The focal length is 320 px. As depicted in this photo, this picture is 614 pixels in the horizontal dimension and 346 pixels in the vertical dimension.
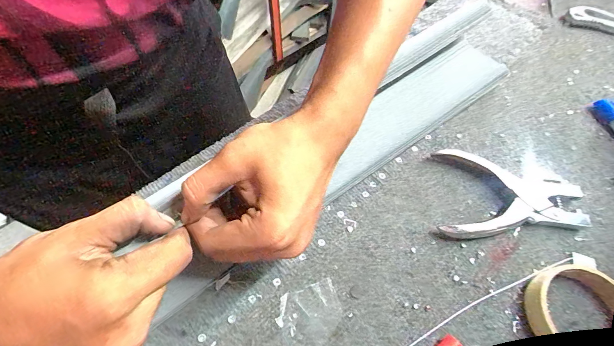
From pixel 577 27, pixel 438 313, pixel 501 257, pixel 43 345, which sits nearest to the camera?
pixel 43 345

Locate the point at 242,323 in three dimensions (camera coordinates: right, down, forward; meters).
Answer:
(-0.056, 0.132, 0.281)

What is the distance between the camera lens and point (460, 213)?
339mm

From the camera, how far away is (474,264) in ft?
1.026

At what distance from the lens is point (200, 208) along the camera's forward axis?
0.723 ft

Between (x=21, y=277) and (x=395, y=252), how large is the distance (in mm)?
281

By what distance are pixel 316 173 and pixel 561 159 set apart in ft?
1.069

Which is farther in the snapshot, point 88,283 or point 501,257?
point 501,257

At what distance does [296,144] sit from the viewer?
0.736 feet

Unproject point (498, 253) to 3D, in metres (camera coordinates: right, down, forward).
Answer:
(0.191, 0.081, 0.320)

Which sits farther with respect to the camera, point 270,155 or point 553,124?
point 553,124

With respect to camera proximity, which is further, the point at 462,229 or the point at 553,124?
the point at 553,124

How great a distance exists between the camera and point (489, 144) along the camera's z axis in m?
0.381

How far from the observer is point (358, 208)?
0.337 meters

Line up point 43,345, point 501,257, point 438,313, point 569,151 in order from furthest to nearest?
point 569,151
point 501,257
point 438,313
point 43,345

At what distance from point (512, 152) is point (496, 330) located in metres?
0.200

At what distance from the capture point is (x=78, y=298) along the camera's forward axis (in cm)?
16.4

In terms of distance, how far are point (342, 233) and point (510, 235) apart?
17.4 cm

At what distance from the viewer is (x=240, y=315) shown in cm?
28.3

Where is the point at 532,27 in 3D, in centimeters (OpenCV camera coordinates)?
(33.5, -21.6, 47.5)

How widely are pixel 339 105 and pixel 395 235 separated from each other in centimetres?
16.0

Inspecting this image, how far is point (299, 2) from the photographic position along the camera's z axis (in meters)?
1.045

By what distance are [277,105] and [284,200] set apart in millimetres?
220
